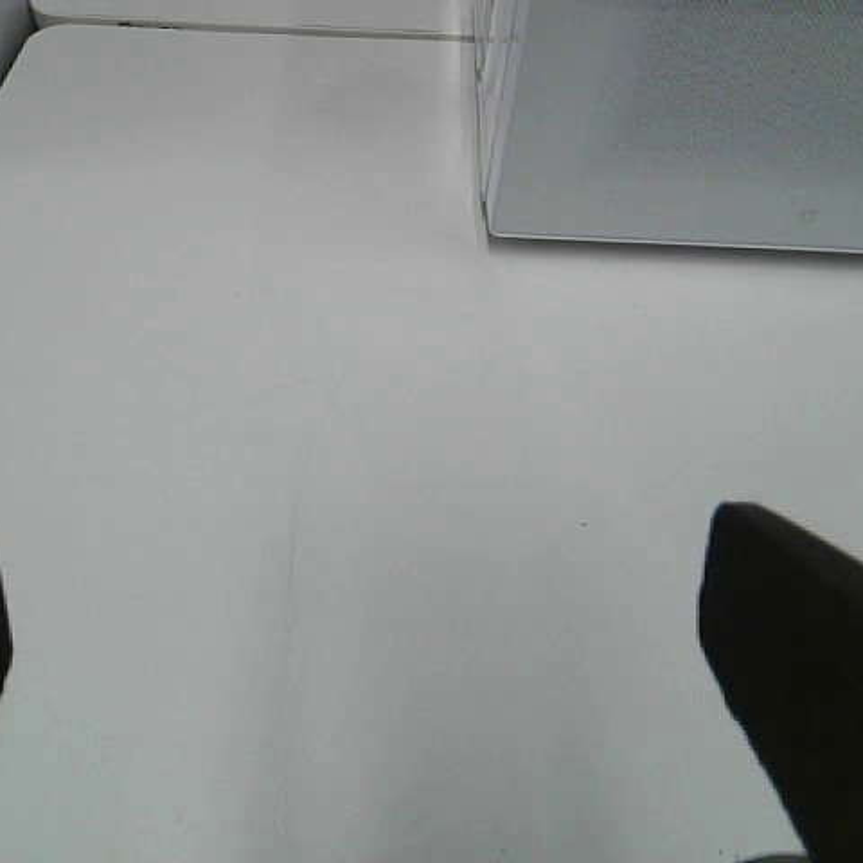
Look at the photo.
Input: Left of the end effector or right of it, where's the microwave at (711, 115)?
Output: Right.
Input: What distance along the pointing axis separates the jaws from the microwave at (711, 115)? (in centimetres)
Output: About 37cm.
